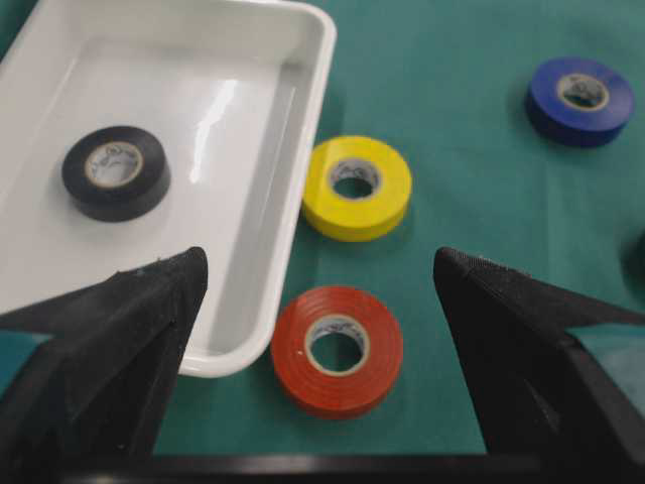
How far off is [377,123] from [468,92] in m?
0.078

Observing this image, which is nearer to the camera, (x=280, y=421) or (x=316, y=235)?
(x=280, y=421)

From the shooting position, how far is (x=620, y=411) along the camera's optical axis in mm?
89

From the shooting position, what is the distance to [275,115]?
473 mm

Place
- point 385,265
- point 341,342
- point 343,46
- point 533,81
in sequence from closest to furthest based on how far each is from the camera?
point 341,342 → point 385,265 → point 533,81 → point 343,46

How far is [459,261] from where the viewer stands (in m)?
0.146

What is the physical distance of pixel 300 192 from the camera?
388 mm

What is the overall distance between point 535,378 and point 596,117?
396 millimetres

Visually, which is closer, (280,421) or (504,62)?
(280,421)

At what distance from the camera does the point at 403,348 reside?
1.171 ft

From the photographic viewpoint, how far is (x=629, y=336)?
9.9 cm

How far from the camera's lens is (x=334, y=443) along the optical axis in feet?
1.136

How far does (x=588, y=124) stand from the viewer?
17.66 inches

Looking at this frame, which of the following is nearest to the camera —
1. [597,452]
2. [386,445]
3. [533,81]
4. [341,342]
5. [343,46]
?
[597,452]

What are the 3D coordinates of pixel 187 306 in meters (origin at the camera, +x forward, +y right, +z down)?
(0.150, -0.030, 0.016)

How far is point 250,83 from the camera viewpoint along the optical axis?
49.0cm

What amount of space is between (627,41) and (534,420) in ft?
1.604

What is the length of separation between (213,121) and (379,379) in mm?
229

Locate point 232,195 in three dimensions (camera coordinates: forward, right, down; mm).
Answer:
(433, -55, -28)

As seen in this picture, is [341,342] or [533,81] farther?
[533,81]

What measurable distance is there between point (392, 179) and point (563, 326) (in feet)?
1.048

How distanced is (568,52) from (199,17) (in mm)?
293

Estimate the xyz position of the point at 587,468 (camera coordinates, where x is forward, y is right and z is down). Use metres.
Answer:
(0.091, 0.039, 0.033)
